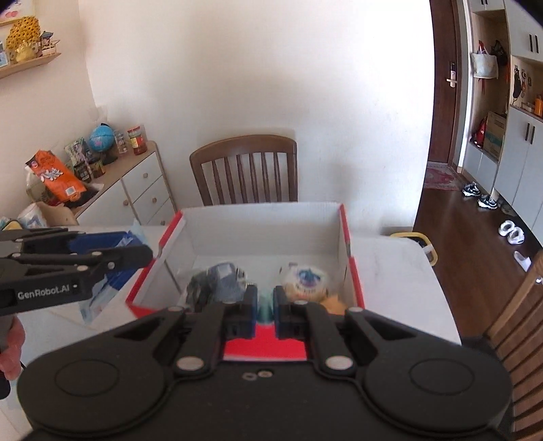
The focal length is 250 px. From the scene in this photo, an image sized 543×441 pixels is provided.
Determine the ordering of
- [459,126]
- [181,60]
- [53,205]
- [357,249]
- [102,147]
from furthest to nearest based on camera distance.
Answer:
[459,126], [102,147], [181,60], [53,205], [357,249]

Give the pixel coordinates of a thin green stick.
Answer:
(265, 307)

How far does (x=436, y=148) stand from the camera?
2259mm

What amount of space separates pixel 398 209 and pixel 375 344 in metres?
1.27

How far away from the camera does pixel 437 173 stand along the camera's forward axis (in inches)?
86.02

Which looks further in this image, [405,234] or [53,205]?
[405,234]

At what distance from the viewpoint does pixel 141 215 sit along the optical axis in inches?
41.45

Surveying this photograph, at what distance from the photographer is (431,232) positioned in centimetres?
155.9

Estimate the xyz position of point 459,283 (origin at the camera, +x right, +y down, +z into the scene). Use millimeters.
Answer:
(1173, 313, 1178)

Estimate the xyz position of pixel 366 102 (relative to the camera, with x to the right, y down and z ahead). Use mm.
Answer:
(410, -521, 868)

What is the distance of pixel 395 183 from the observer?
106.4cm

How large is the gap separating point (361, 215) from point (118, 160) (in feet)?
4.16

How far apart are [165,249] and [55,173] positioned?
624 millimetres

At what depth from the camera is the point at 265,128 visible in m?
1.02

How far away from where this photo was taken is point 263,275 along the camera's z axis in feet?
1.42

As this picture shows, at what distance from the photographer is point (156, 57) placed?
852mm

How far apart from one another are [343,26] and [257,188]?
81.3 centimetres

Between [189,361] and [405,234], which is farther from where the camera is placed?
[405,234]
